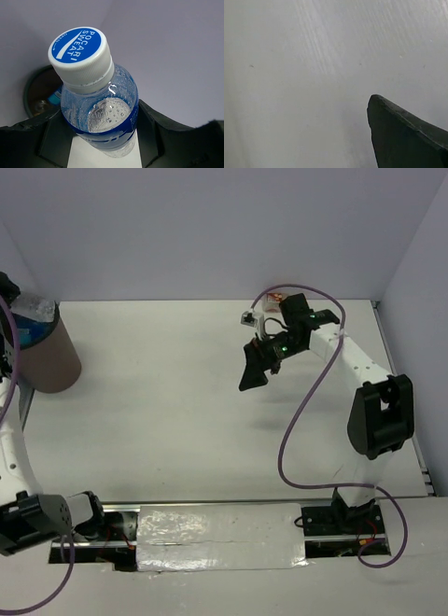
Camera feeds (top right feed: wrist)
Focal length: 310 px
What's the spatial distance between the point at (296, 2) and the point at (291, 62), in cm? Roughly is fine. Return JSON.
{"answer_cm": 7}

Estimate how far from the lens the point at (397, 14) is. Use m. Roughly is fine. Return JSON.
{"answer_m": 0.28}

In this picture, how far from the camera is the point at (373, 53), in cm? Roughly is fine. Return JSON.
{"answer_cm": 29}

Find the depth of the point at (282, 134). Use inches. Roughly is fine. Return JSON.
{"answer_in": 14}

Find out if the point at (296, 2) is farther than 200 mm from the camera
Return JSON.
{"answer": true}

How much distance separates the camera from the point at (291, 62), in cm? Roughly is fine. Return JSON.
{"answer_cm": 33}

